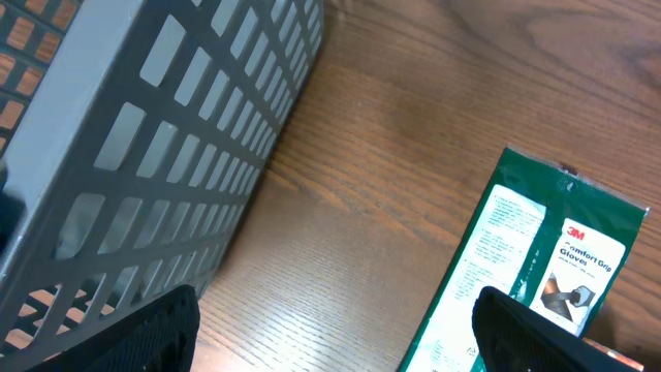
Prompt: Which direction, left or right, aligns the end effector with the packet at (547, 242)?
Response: right

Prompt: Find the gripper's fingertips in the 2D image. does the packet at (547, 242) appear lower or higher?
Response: In the 2D image, the packet at (547, 242) appears higher than the gripper's fingertips.

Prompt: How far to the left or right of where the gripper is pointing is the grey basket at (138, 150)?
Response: My estimate is 0.076m to the left.

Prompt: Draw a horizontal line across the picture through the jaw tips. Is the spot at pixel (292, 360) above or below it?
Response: The spot at pixel (292, 360) appears below the jaw tips in the picture.

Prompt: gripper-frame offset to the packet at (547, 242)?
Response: You'd move 0.200m to the right, 0.110m down and 0.184m forward.

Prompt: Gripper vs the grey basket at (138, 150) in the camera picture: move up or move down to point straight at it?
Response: Should be up.

